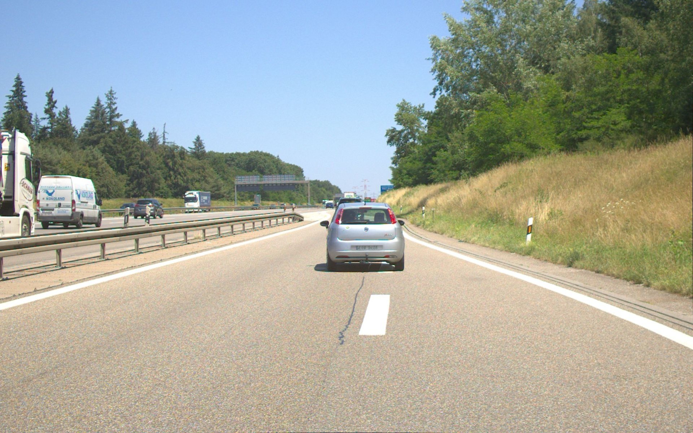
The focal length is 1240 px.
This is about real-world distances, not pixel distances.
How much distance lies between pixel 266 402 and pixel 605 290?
12.9 meters

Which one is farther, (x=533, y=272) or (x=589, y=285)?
(x=533, y=272)

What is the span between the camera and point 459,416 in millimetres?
8801

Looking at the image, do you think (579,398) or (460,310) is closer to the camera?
(579,398)

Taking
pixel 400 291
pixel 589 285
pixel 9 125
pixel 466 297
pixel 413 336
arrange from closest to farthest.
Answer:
pixel 413 336
pixel 466 297
pixel 400 291
pixel 589 285
pixel 9 125

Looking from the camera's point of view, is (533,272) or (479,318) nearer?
(479,318)

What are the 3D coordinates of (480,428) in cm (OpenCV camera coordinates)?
(92, 145, 835)

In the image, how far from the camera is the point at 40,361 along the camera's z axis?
38.5ft

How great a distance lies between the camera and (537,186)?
5272cm

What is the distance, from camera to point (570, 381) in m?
10.6

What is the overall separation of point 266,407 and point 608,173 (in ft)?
126

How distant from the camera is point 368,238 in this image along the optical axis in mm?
25024

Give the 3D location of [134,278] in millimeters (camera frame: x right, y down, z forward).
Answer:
(-4084, 1274, 24034)

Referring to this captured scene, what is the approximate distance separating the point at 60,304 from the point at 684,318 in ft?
28.6

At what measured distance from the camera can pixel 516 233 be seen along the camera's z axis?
42.1 metres

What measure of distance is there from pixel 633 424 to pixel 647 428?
0.45 feet

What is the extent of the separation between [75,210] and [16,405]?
53.9m

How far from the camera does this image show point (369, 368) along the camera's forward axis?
1142cm

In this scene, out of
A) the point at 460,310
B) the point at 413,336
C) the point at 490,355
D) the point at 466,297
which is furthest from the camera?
the point at 466,297

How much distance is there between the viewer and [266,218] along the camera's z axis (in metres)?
60.8

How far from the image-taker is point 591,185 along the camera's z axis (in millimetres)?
46245

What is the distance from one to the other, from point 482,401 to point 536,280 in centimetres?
1444

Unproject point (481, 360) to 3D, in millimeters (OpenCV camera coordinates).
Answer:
(1320, 1419, 11903)
